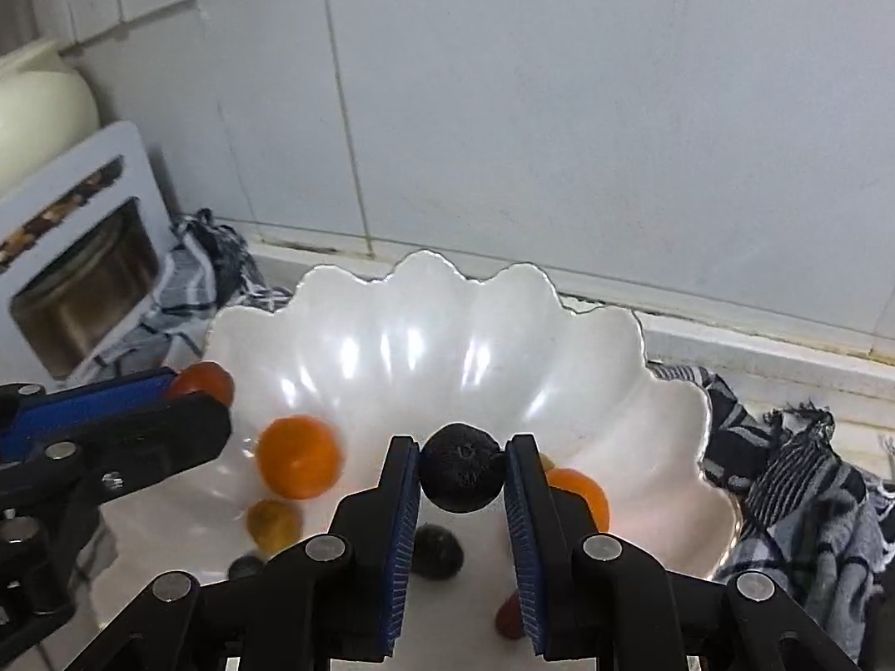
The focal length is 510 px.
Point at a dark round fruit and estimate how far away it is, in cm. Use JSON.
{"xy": [460, 466], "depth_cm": 11.6}
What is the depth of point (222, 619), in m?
0.06
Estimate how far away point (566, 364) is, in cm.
27.6
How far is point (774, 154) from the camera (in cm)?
20.8
